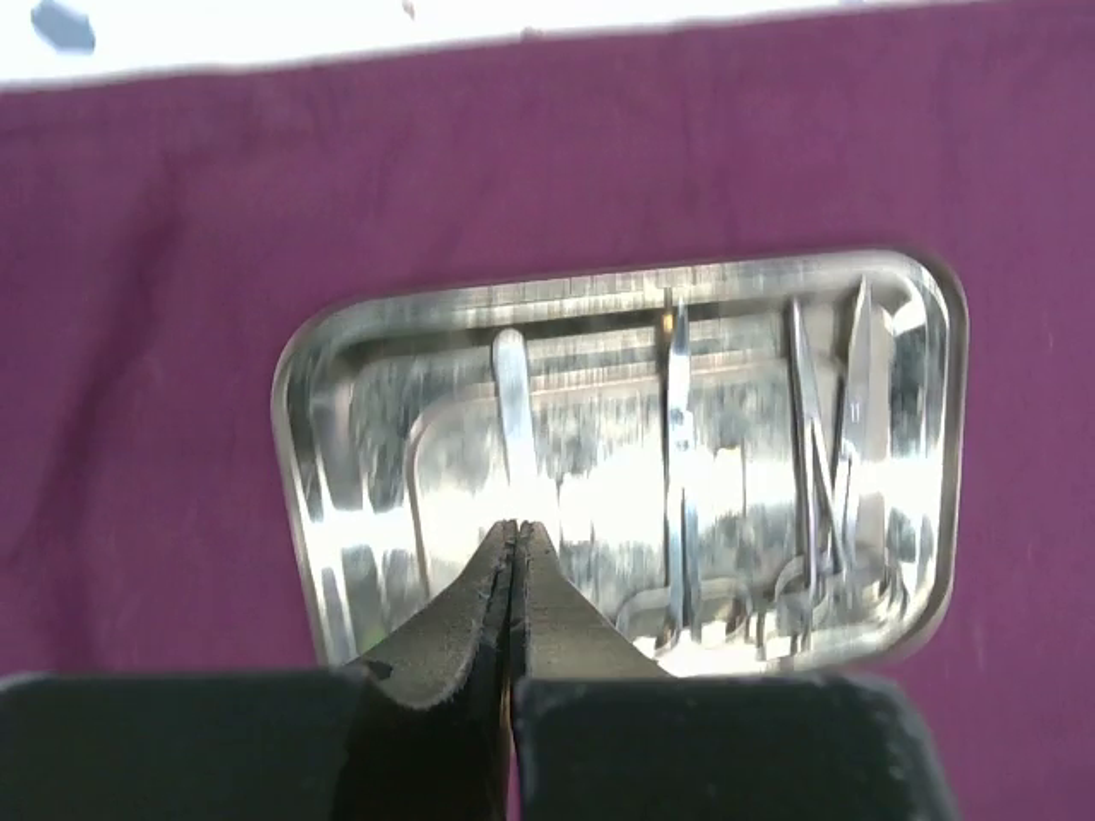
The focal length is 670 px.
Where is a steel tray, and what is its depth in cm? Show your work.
Location: (728, 437)
Opposite edges: (289, 506), (959, 449)
Span in the image = sqrt((959 - 289)**2 + (506 - 449)**2) = 672 px
Physical span ~ 25.5 cm
Depth = focal length * physical span / span in the image = 670 * 25.5 / 672 = 25.4 cm
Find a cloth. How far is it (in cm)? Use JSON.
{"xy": [183, 214], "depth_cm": 19.5}
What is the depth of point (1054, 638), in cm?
30.3
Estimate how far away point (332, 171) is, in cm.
20.1
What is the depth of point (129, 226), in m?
0.193
